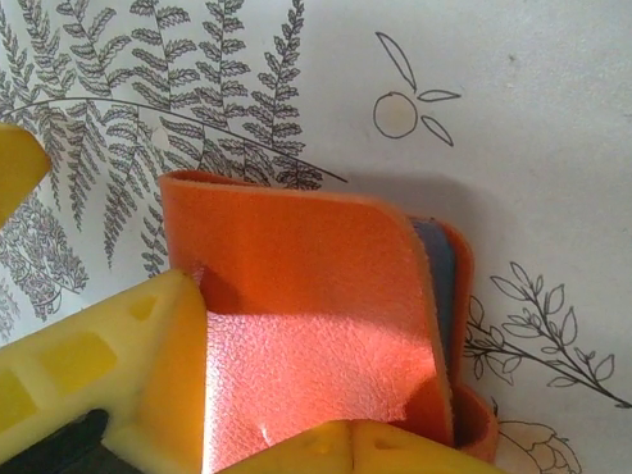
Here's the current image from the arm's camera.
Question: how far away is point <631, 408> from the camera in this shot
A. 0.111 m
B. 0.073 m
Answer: B. 0.073 m

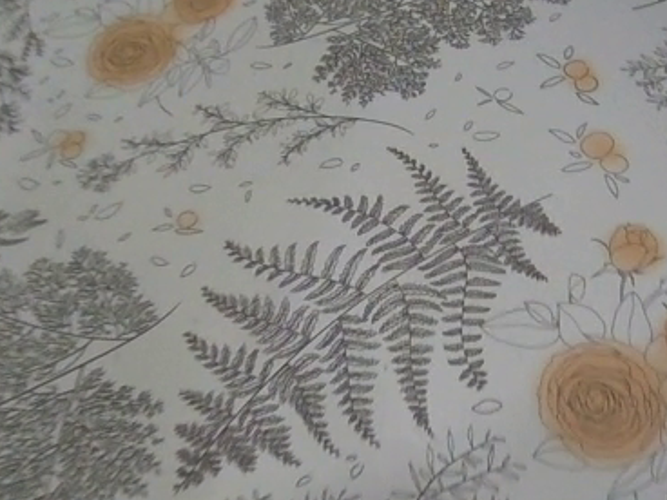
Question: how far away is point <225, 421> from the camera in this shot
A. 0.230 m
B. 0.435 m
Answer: A. 0.230 m

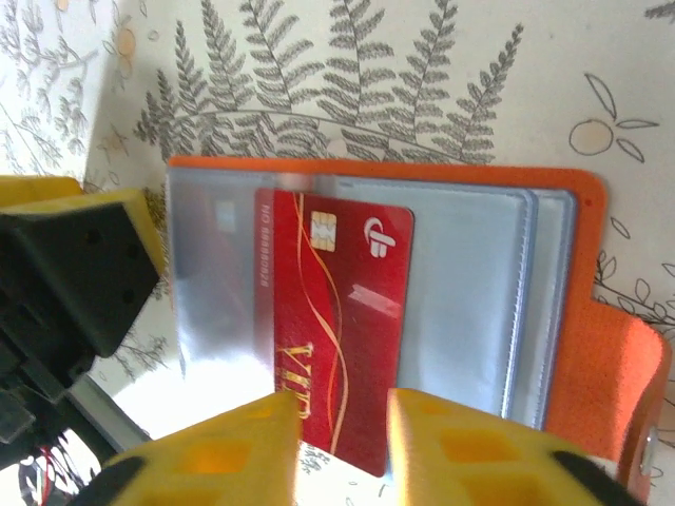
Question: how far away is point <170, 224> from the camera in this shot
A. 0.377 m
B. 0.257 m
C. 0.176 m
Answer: C. 0.176 m

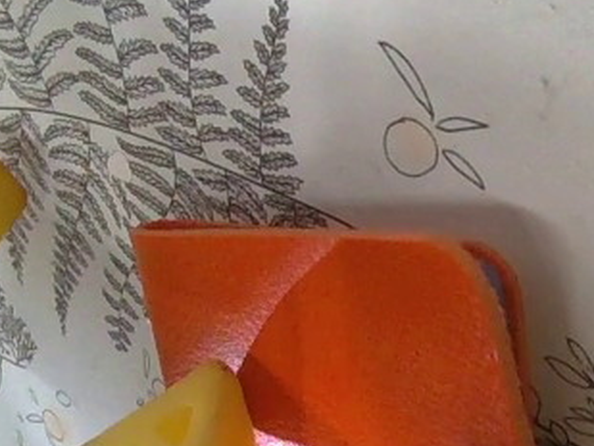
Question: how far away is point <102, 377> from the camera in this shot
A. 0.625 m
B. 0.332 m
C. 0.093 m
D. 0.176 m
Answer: D. 0.176 m

